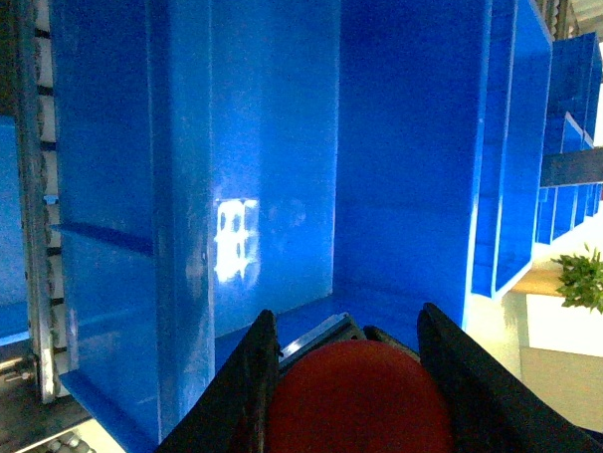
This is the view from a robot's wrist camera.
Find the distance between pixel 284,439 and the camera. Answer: 7.0 cm
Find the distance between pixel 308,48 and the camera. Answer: 46.4 cm
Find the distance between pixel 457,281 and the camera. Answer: 45.0 cm
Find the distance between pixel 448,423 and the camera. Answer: 7.6 cm
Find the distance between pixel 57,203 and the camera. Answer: 31.6 cm
